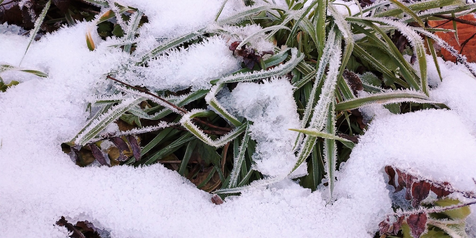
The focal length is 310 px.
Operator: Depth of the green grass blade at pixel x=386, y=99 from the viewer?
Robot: 24.5 cm.
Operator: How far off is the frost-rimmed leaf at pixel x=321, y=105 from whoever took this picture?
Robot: 22.9 cm.
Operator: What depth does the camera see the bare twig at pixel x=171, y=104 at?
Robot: 24.6 cm.
